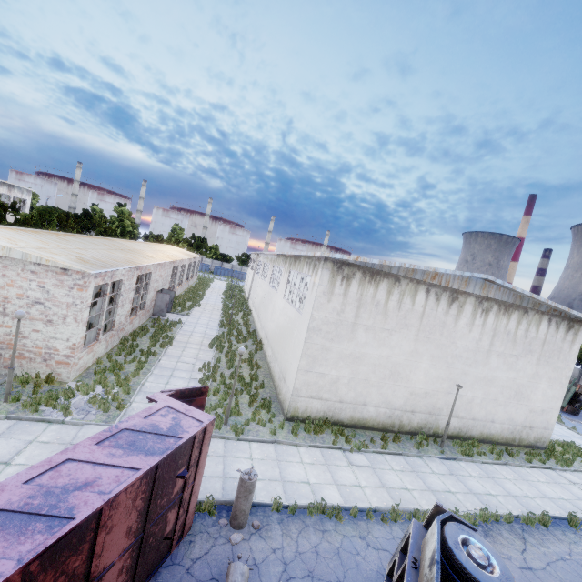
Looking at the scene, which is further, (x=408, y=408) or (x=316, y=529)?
(x=408, y=408)

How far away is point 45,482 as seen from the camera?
4.50m

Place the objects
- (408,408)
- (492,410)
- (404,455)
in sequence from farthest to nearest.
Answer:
1. (492,410)
2. (408,408)
3. (404,455)

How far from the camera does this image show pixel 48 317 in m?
12.4

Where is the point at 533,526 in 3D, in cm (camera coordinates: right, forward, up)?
(882, 1059, -855)

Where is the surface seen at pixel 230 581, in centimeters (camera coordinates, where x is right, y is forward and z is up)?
(-130, 625, -624)

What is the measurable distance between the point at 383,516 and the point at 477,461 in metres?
7.96

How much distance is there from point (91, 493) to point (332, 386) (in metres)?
11.0

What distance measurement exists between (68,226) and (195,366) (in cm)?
3445

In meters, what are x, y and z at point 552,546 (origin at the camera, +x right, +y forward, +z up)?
(8.93, 9.94, -8.71)

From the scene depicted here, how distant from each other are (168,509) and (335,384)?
924cm

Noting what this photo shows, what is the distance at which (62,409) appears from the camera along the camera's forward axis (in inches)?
426

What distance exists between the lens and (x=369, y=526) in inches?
352

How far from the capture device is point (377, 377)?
14.5 metres

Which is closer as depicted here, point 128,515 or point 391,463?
point 128,515

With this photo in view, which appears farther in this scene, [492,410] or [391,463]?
[492,410]

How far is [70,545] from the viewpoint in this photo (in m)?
4.01

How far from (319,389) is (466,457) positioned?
8164mm

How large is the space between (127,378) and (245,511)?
29.8 feet

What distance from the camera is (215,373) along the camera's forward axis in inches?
677

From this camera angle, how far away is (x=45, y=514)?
4.00 meters

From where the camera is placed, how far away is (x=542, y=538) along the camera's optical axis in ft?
33.3

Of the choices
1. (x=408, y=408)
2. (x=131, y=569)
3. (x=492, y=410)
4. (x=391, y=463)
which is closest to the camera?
(x=131, y=569)
